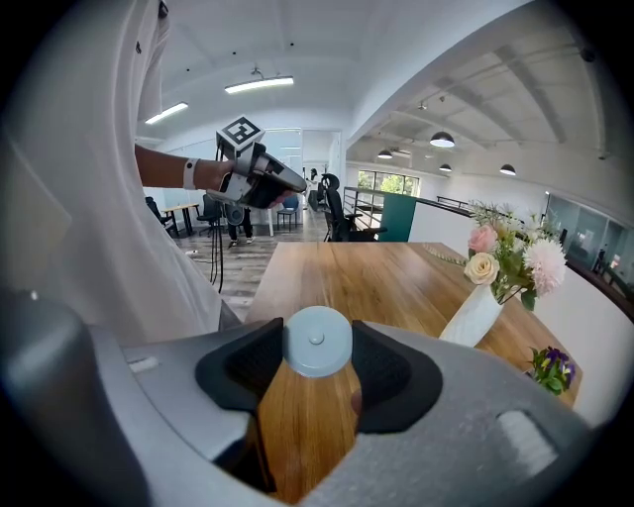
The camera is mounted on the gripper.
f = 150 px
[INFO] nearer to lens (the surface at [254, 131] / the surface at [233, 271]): The surface at [254, 131]
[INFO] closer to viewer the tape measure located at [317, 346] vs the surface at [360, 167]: The tape measure located at [317, 346]
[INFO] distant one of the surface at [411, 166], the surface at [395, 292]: The surface at [411, 166]
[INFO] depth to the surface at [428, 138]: 3.66 m
